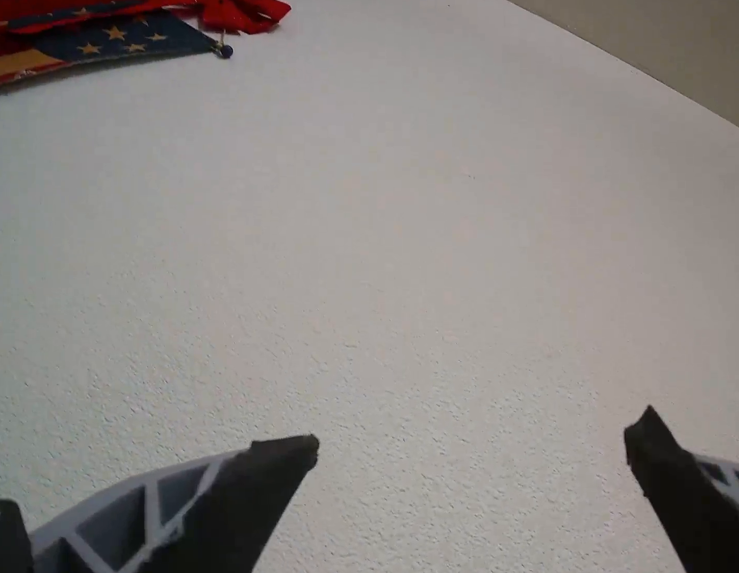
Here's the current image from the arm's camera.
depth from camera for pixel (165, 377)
389 millimetres

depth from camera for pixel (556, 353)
488 millimetres

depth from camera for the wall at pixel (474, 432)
402 millimetres

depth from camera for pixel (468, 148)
778 millimetres

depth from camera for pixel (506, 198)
696 millimetres

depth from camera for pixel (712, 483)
71 millimetres

